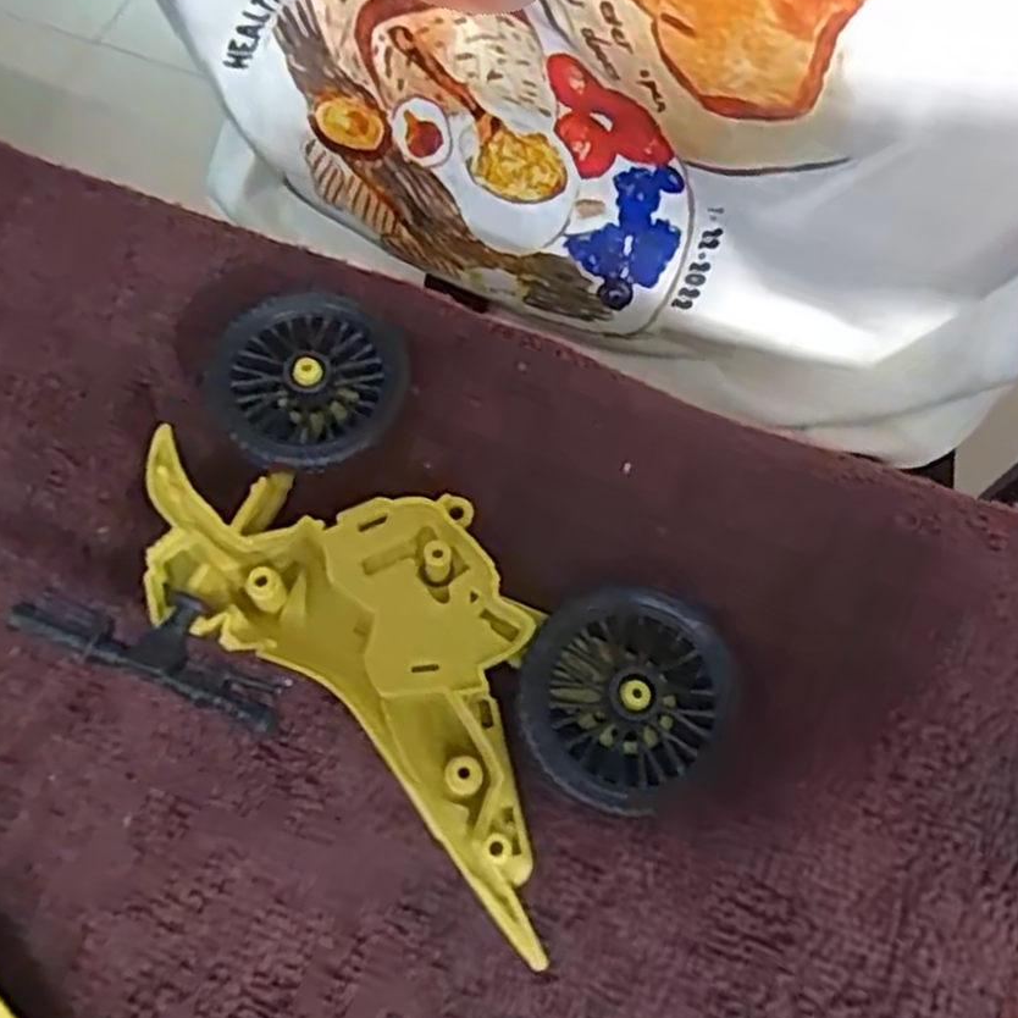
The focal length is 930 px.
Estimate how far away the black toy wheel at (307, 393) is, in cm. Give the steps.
Edge pixels: (204, 382), (409, 382)
True span ≈ 4.0 cm
Span in pixels = 409 - 204 = 205 px
Distance = focal length · true span / span in pixels = 930 · 4.0 / 205 = 18.1 cm
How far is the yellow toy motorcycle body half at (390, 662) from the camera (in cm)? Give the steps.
Edge pixels: (164, 425), (544, 969)
True span ≈ 11.8 cm
Span in pixels = √((544 - 164)² + (969 - 425)²) = 664 px
Distance = focal length · true span / span in pixels = 930 · 11.8 / 664 = 16.5 cm
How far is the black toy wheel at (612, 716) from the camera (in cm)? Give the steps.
Edge pixels: (625, 587), (625, 817)
True span ≈ 4.0 cm
Span in pixels = 817 - 587 = 230 px
Distance = focal length · true span / span in pixels = 930 · 4.0 / 230 = 16.2 cm
